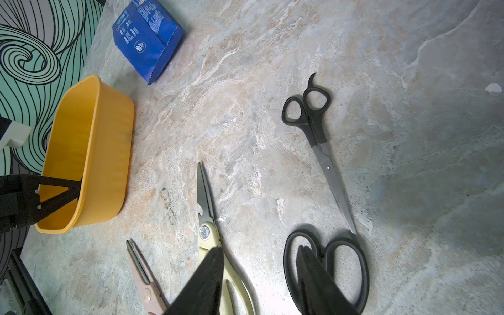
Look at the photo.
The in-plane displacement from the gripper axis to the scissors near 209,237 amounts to 0.057 m left and 0.090 m down.
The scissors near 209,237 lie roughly 0.137 m from the fingertips.
